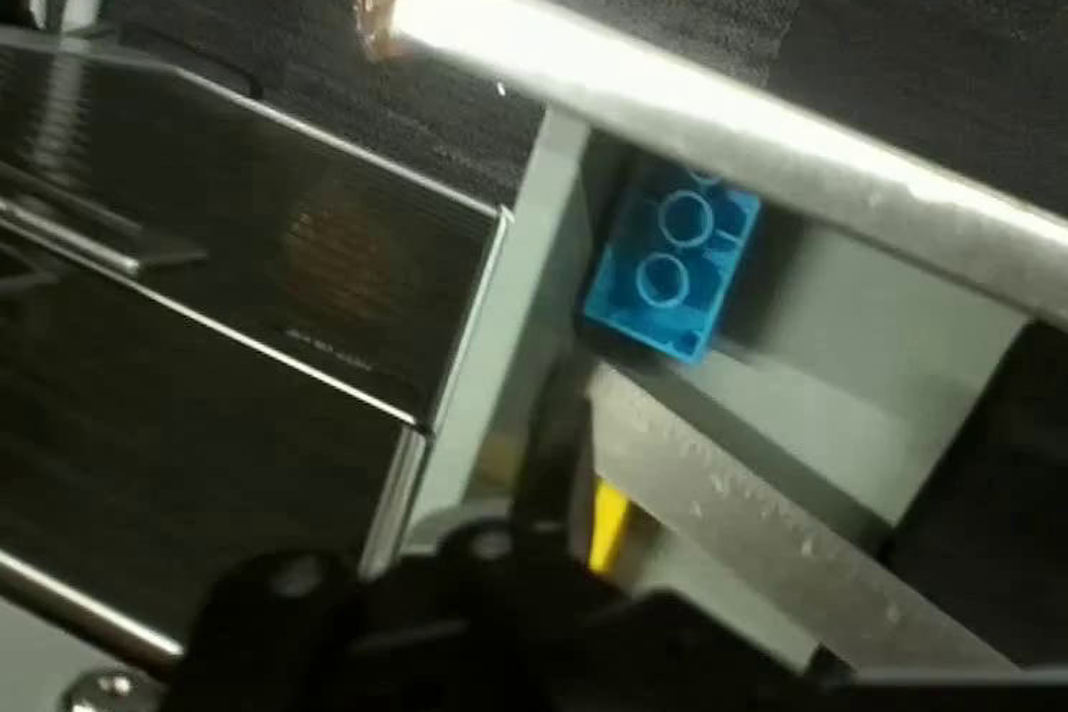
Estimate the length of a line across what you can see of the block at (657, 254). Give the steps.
Real size ≈ 3.1 cm
Endpoints: (609, 236), (730, 283)
Size in pixels = √((730 − 609)² + (283 − 236)²) = 130 px
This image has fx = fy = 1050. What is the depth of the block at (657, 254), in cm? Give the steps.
Depth = focal length × real size / size in pixels = 1050 × 3.1 / 130 = 25.0 cm
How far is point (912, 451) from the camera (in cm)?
26.4
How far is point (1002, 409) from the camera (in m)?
0.242
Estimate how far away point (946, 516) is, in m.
0.249
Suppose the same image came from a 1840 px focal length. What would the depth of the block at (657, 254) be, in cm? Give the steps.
Depth = focal length × real size / size in pixels = 1840 × 3.1 / 130 = 43.9 cm
